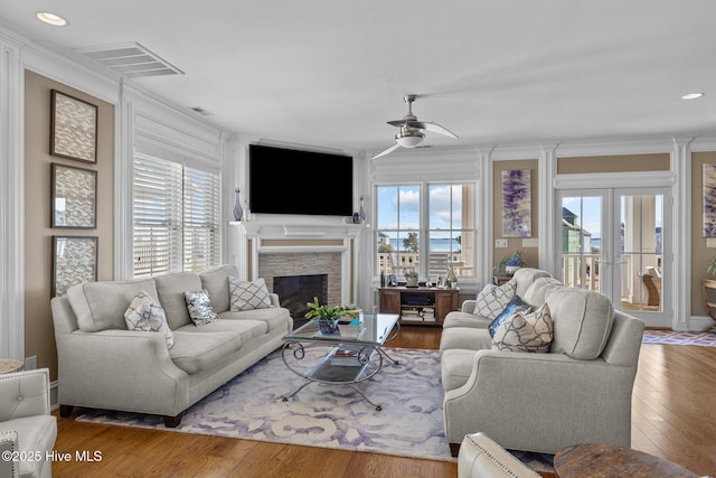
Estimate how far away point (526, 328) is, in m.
2.564
